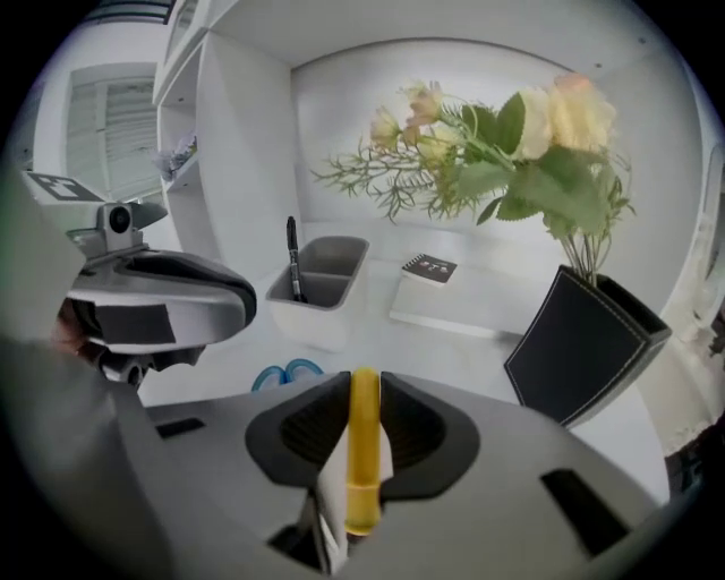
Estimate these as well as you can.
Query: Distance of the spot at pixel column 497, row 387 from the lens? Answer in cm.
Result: 13 centimeters
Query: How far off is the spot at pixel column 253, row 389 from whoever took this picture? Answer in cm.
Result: 13 centimeters
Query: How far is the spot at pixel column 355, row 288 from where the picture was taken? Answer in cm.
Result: 18 centimeters
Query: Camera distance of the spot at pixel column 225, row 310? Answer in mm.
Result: 66 millimeters
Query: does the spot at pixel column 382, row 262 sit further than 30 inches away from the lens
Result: no
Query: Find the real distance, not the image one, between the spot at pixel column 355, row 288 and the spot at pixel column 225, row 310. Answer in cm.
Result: 12 centimeters
